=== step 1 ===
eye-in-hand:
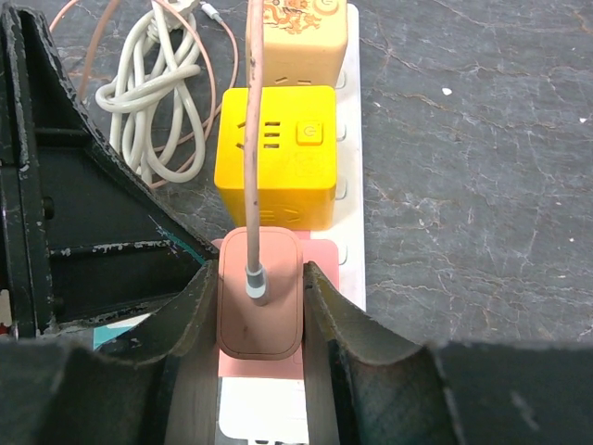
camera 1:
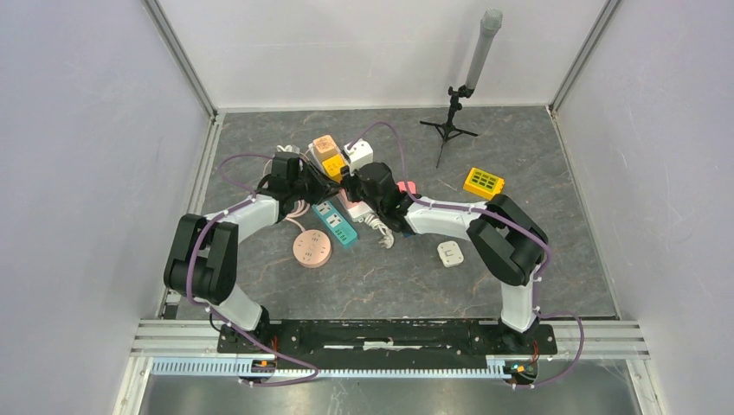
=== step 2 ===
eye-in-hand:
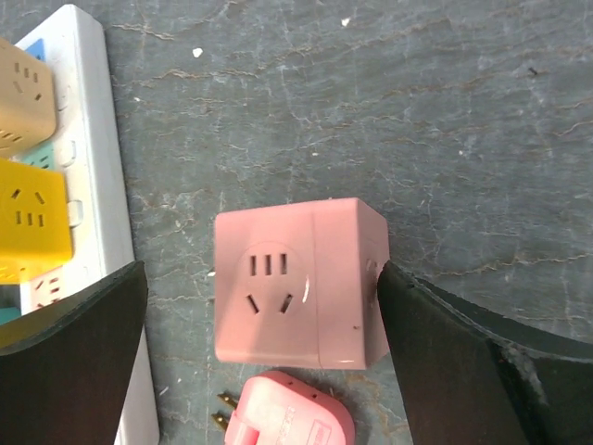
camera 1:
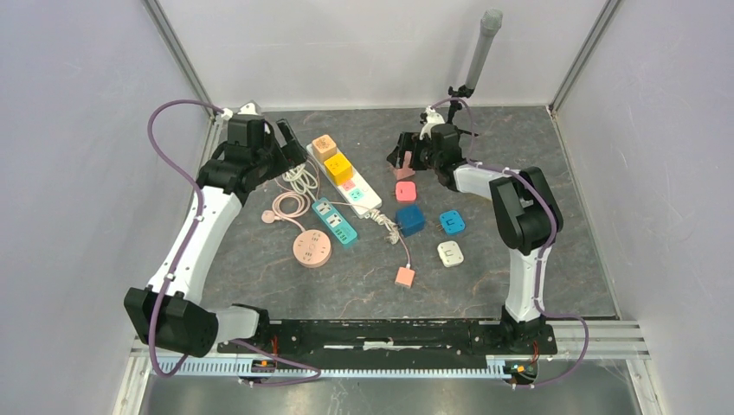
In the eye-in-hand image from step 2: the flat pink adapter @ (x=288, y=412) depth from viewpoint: 18.1cm.
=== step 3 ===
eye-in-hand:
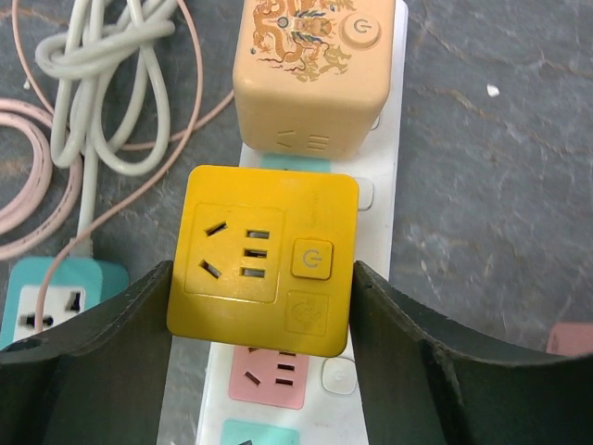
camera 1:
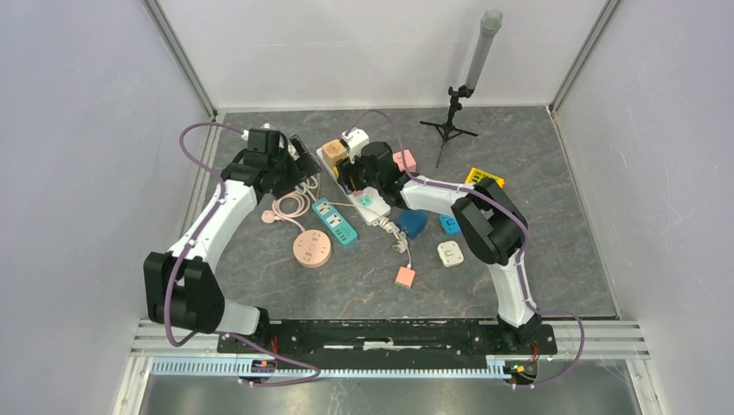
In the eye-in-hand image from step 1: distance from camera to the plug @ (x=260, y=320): 12.3cm.
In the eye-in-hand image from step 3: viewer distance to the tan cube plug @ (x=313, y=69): 14.0cm.
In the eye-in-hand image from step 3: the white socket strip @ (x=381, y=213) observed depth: 19.3cm.
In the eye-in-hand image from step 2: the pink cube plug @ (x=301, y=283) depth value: 14.2cm.
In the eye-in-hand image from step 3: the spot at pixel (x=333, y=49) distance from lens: 14.1cm.
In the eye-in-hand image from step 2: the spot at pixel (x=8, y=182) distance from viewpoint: 20.6cm.
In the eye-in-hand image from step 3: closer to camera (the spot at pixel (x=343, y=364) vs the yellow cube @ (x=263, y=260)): The yellow cube @ (x=263, y=260).
